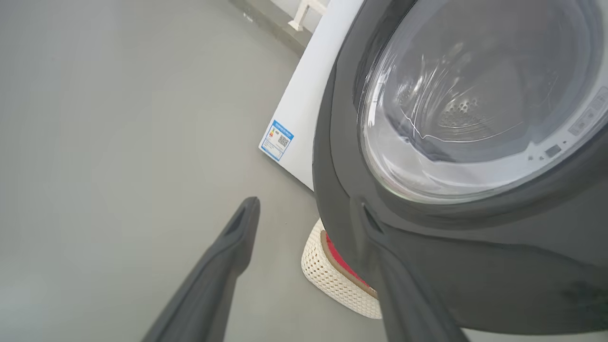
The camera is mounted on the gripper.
The spot at pixel (302, 321) sits 46.9 centimeters from the camera.
Relative to the camera, the spot at pixel (55, 213) sits at a depth of 37.9 centimeters.
Taking depth into account, the spot at pixel (46, 146) and the spot at pixel (319, 45) are 58.5 centimeters apart.
The distance from the camera to the spot at pixel (319, 45) is 46.5 centimeters.
